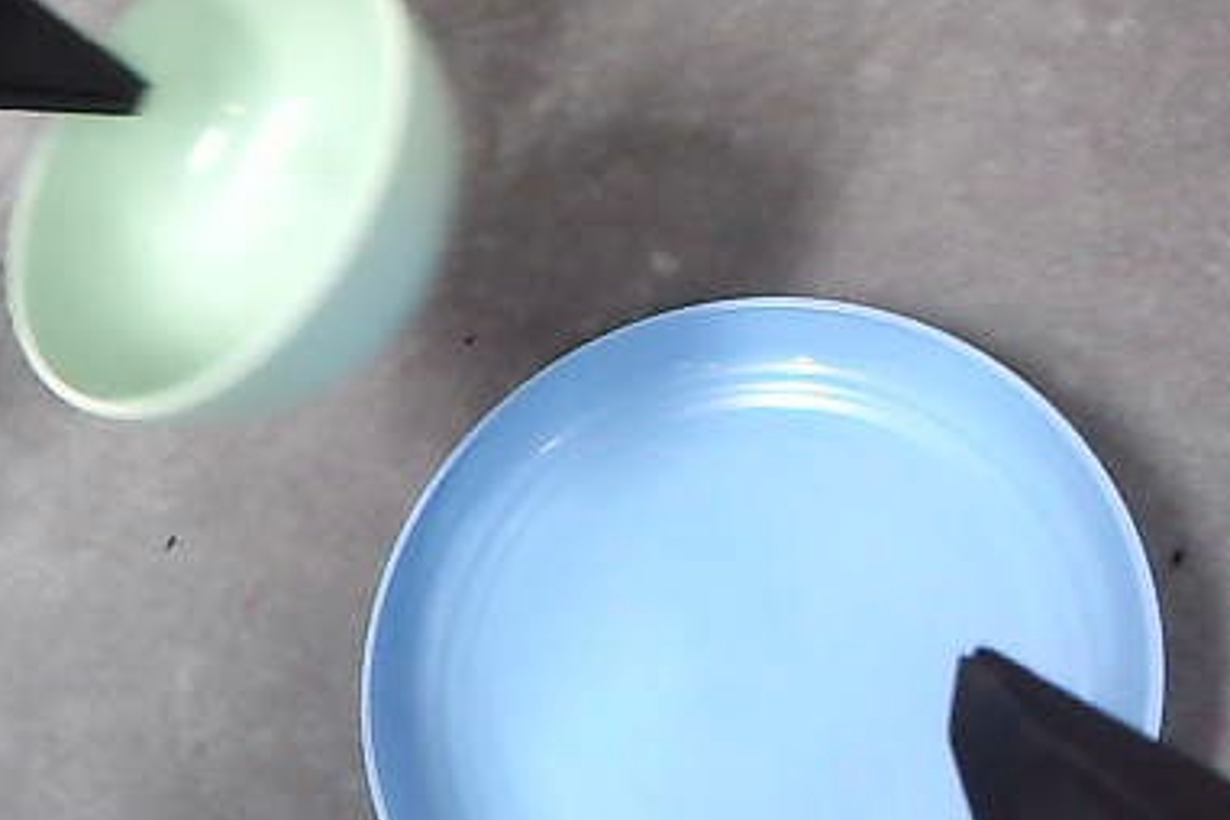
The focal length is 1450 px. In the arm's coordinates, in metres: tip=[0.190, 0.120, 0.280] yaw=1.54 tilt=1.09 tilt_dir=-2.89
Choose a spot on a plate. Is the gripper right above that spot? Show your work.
Plate: at (763, 682)
Spot straight below the gripper: below the picture
Gap right in the picture ~ -0.029 m
Gap up in the picture ~ 0.107 m
Picture right, in the arm's axes = (cos(yaw), sin(yaw)) = (cos(1.54), sin(1.54)) = (0.031, 1.000)
Picture up, in the arm's axes = (-sin(yaw), cos(yaw)) = (-1.000, 0.031)
Move = gap right * picture right + gap up * picture up = -0.029 * (0.031, 1.000) + 0.107 * (-1.000, 0.031) = (-0.108, -0.026) m
Target = tip + move = (0.190, 0.120) + (-0.108, -0.026) = (0.082, 0.094) m
Distance to move = sqrt((-0.108)**2 + (-0.026)**2) = 0.111 m
Lined up (within 0.02 m)? 0.111 >= 0.02, so no
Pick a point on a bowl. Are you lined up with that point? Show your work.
Bowl: at (224, 175)
Spot straight below the gripper: below the picture
Gap right in the picture ~ -0.145 m
Gap up in the picture ~ 0.251 m
Picture right, in the arm's axes = (cos(yaw), sin(yaw)) = (cos(1.54), sin(1.54)) = (0.031, 1.000)
Picture up, in the arm's axes = (-sin(yaw), cos(yaw)) = (-1.000, 0.031)
Move = gap right * picture right + gap up * picture up = -0.145 * (0.031, 1.000) + 0.251 * (-1.000, 0.031) = (-0.255, -0.137) m
Target = tip + move = (0.190, 0.120) + (-0.255, -0.137) = (-0.065, -0.017) m
Distance to move = sqrt((-0.255)**2 + (-0.137)**2) = 0.289 m
Lined up (within 0.02 m)? 0.289 >= 0.02, so no
